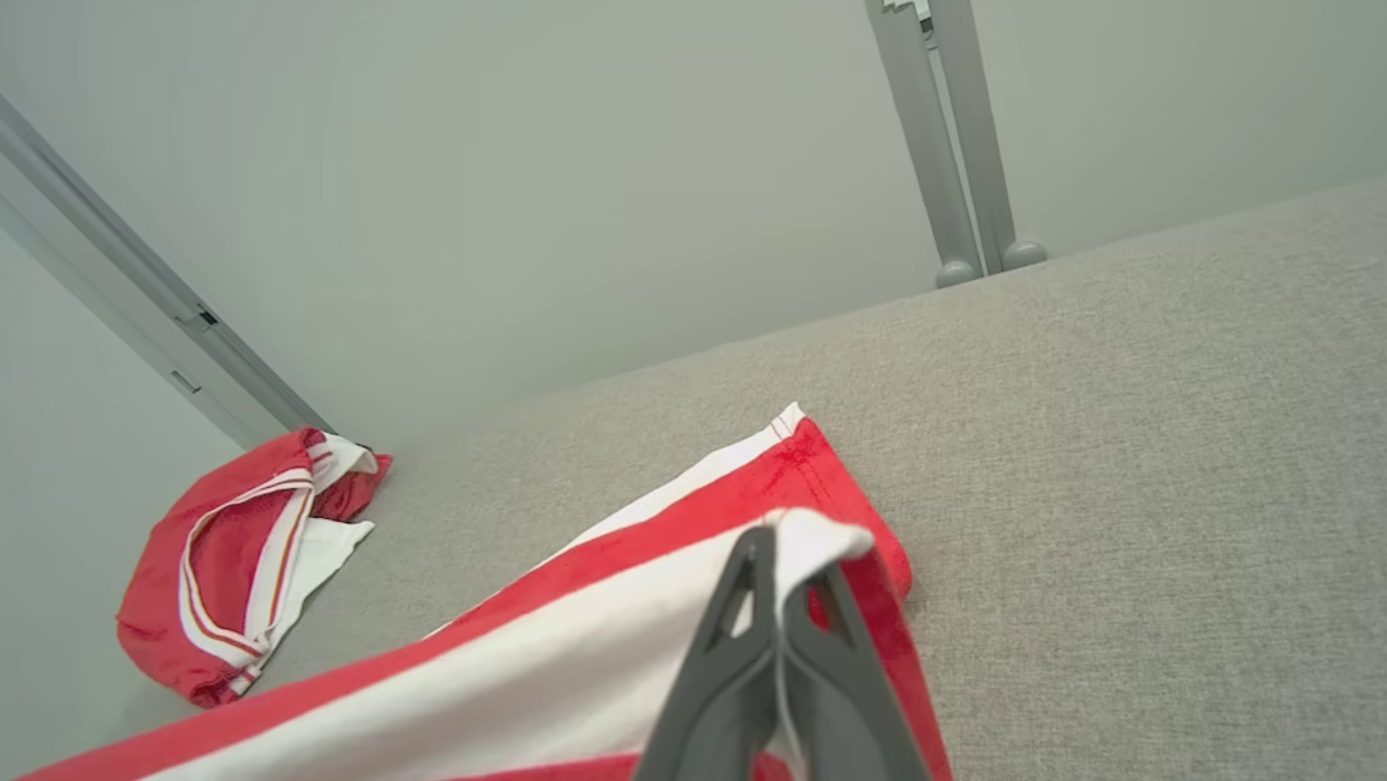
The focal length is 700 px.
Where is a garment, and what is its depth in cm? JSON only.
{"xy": [250, 541], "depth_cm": 48.5}
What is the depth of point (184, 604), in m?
0.449
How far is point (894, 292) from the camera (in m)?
0.731
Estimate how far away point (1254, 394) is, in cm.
25.7
